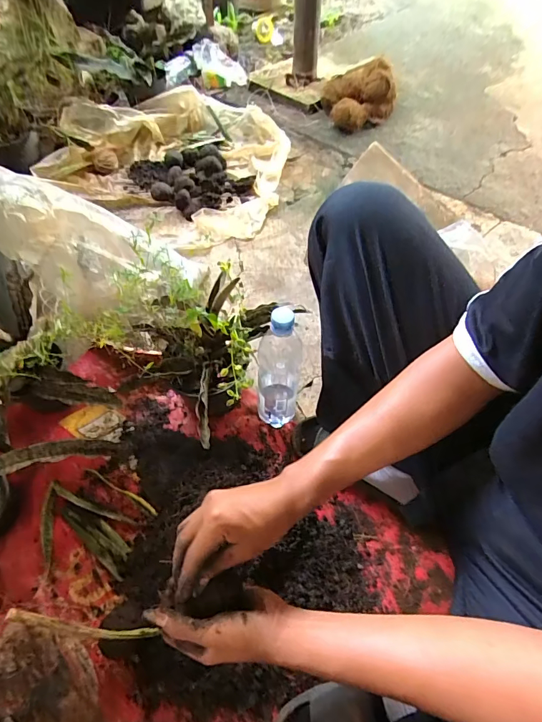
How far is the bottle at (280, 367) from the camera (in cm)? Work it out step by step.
Edges: (279, 306), (279, 428)
Real size ≈ 19.4 cm
Apparent size = 428 - 306 = 122 px
Focal length ≈ 400 px
Distance from the camera = focal length × real size / apparent size = 400 × 19.4 / 122 = 63.6 cm
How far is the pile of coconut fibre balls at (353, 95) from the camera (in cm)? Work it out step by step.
Edges: (322, 107), (393, 74)
Real size ≈ 24.5 cm
Apparent size = √((393 - 322)² + (107 - 74)²) = 78 px
Distance from the camera = focal length × real size / apparent size = 400 × 24.5 / 78 = 125.6 cm
